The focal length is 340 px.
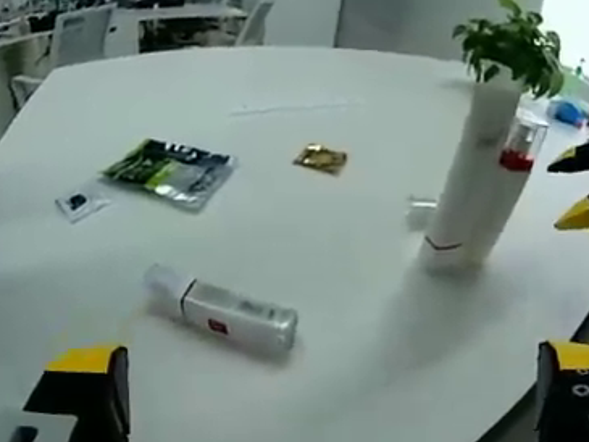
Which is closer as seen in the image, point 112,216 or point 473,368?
point 473,368

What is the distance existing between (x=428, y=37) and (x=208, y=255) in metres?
3.177

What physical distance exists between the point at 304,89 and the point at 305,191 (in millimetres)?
409

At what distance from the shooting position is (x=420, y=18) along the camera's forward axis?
2660mm

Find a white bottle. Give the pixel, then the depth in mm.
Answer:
(233, 315), 235 mm

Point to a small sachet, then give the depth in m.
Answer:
(78, 202), 0.353 m

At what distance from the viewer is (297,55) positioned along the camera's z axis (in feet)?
3.368

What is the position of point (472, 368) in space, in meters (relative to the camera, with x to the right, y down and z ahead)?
(0.141, 0.125, 0.235)

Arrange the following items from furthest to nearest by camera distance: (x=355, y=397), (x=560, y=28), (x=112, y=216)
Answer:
1. (x=560, y=28)
2. (x=112, y=216)
3. (x=355, y=397)

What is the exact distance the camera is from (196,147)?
1.561 ft

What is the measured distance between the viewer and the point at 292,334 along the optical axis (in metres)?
0.245

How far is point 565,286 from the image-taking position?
306 millimetres

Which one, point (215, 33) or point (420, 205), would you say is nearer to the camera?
point (420, 205)

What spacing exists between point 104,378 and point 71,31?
1.816 meters

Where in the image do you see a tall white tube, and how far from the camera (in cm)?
(468, 194), 26.0 cm

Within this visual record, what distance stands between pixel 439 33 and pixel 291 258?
3073 millimetres

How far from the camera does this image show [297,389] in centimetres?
22.2

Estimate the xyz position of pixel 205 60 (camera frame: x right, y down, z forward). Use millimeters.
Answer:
(-266, -453, 887)

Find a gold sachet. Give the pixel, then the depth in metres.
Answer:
[320,157], 0.479 metres

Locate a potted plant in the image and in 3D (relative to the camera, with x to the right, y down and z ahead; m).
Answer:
[512,49], at (0.631, -0.500, 0.762)

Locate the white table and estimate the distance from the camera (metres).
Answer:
[294, 97], 0.679 metres

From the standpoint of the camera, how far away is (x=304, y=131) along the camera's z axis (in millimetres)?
547

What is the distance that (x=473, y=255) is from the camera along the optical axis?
31.7 cm
